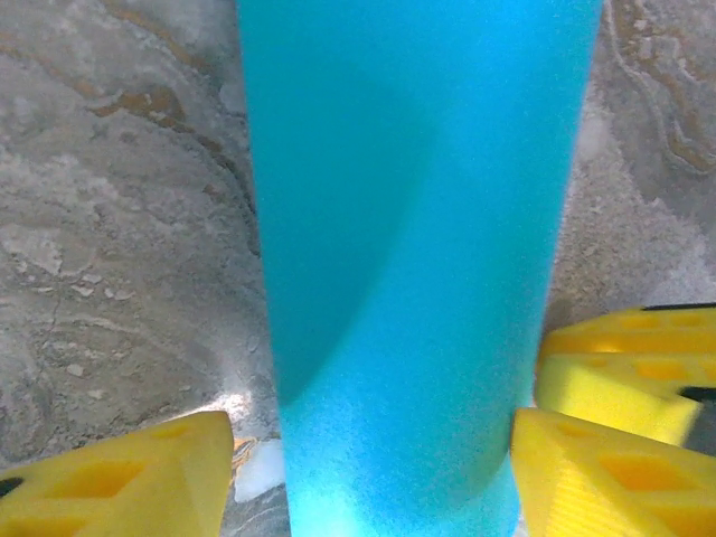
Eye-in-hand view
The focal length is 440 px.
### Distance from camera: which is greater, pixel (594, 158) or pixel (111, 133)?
Pixel (594, 158).

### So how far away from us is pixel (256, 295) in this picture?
9.9 cm.

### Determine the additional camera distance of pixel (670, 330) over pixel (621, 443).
5.0 cm.

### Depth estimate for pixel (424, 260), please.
7.2 cm.

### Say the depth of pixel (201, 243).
9.1 cm.

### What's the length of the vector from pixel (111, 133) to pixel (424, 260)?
6.1 cm.

